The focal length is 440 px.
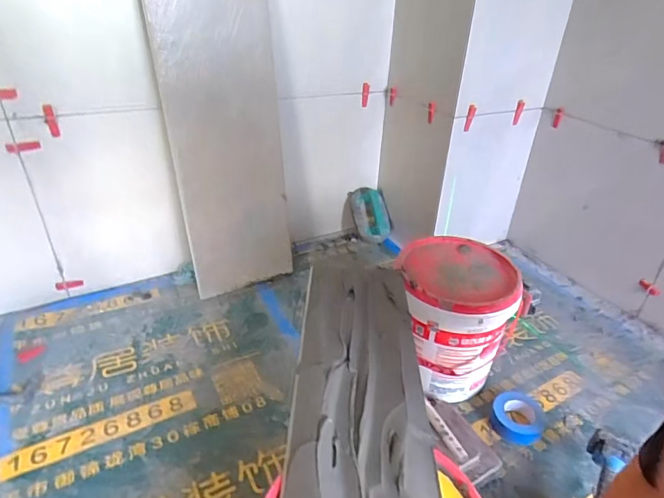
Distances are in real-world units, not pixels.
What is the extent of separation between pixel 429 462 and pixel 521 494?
0.48 metres

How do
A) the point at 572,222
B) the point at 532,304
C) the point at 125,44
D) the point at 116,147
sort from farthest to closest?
the point at 572,222
the point at 532,304
the point at 116,147
the point at 125,44

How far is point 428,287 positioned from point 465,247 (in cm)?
24.4

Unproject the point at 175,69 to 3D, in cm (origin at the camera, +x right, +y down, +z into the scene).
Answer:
(-41.0, -47.6, 120.1)

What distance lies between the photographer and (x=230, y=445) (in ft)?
3.39

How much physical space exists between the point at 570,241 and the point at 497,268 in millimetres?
721

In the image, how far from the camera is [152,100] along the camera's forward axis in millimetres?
1227

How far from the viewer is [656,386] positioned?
119.1 cm

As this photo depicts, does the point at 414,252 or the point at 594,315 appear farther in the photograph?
the point at 594,315

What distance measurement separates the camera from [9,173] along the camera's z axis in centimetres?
117.5

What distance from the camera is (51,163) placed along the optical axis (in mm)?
1207

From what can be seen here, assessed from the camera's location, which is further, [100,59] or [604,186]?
[604,186]

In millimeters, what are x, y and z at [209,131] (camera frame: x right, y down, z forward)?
(-367, -355, 1363)

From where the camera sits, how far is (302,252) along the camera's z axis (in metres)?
1.74

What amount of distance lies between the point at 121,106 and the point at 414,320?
3.090ft

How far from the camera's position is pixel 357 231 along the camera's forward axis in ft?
5.90

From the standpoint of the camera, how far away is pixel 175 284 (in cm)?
148.7

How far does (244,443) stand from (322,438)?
46.2cm

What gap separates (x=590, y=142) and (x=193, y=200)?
1355mm

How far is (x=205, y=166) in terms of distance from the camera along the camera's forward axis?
1405mm

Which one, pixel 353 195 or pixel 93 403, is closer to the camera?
pixel 93 403

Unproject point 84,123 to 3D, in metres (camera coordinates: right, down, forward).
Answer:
(-0.638, -0.326, 1.196)

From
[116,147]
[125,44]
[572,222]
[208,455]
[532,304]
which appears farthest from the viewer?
[572,222]
